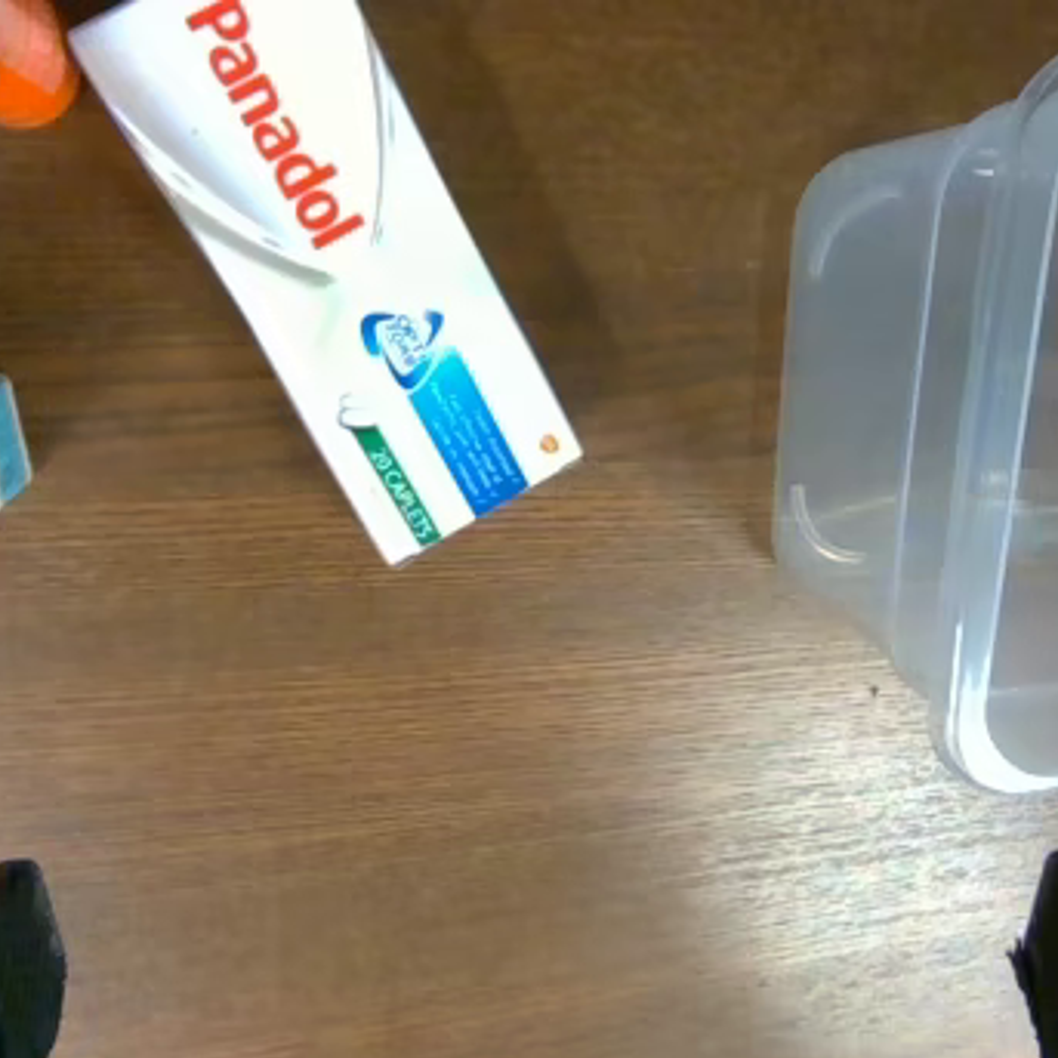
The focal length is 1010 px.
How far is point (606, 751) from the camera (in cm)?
28.0
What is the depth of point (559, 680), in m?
0.270
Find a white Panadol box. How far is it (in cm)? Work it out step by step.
Location: (245, 81)
Opposite edges: (239, 298), (437, 176)
Size in pixels = √((437 − 239)² + (298 − 176)²) = 233 px
Real size ≈ 4.6 cm
Distance = focal length × real size ÷ size in pixels = 1010 × 4.6 ÷ 233 = 19.9 cm
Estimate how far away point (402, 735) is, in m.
0.264
